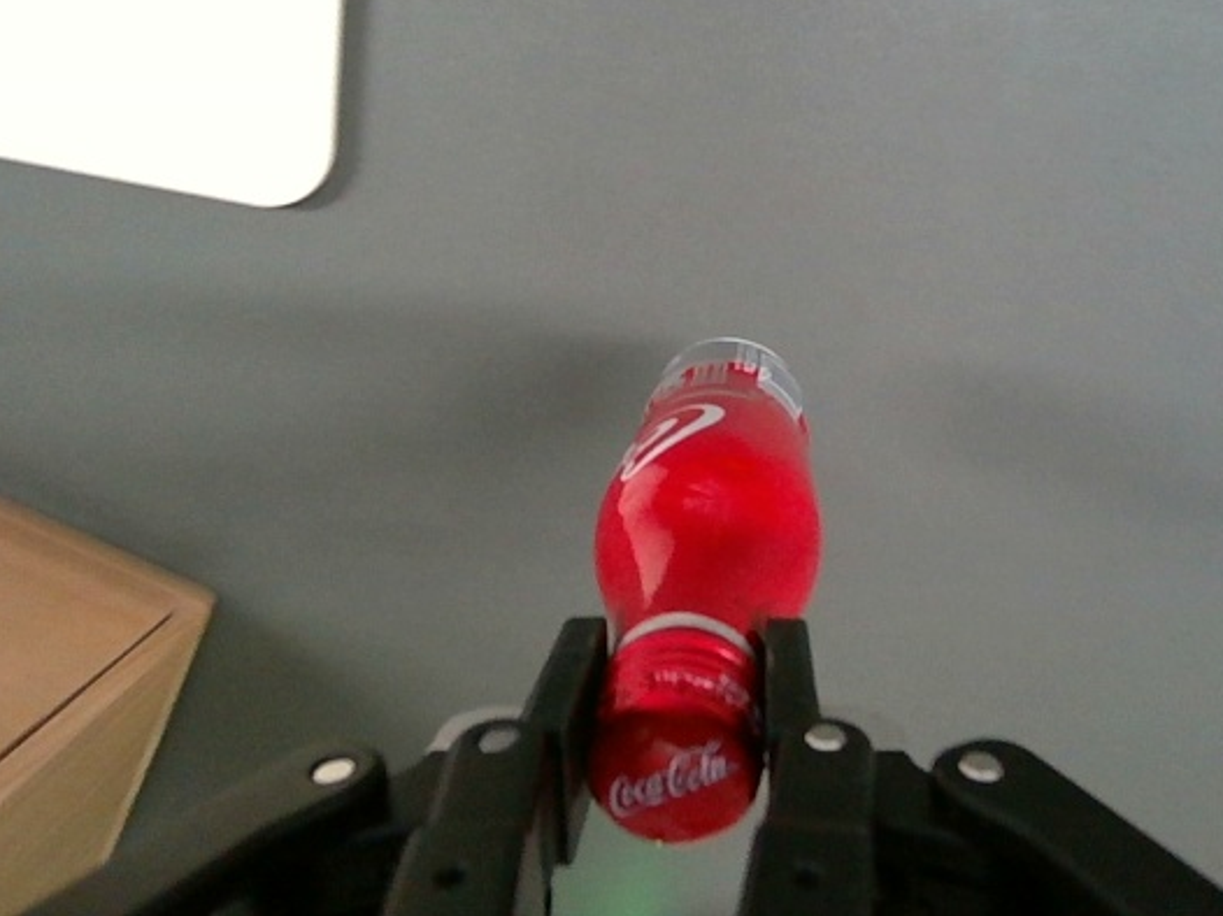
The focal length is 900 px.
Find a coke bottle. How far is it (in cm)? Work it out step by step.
Location: (710, 524)
Endpoints: (601, 586), (808, 592)
Size in the image = sqrt((808 - 601)^2 + (592 - 586)^2) = 207 px
Physical size: about 4.0 cm
Depth = focal length * physical size / size in the image = 900 * 4.0 / 207 = 17.4 cm
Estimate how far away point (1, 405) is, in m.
0.49
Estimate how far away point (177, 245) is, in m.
0.46
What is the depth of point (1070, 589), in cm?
51.5
